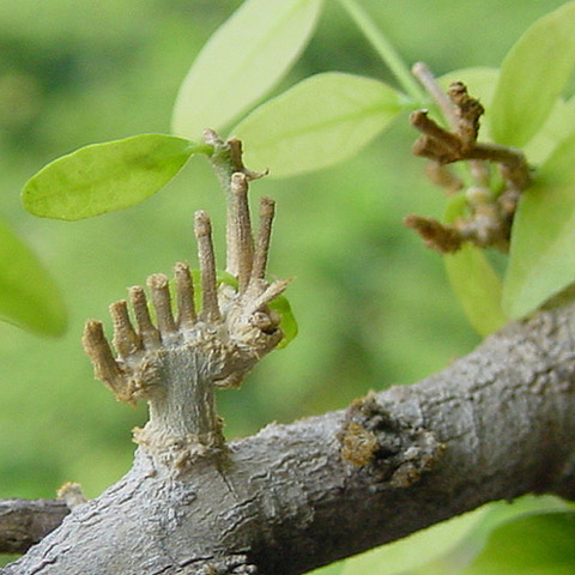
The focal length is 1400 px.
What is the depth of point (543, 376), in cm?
23.1
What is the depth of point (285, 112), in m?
0.237
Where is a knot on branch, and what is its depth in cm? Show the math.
Location: (194, 333)
Edge pixels: (139, 441), (264, 199)
Apparent size = √((264 − 139)² + (441 − 199)²) = 272 px
Physical size ≈ 3.6 cm
Depth = focal length × physical size ÷ apparent size = 1400 × 3.6 ÷ 272 = 18.5 cm
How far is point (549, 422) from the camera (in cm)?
22.7
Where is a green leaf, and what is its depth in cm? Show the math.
Location: (106, 175)
Edge pixels: (24, 201), (209, 146)
Apparent size = √((209 − 24)² + (201 − 146)²) = 193 px
Physical size ≈ 2.6 cm
Depth = focal length × physical size ÷ apparent size = 1400 × 2.6 ÷ 193 = 18.9 cm
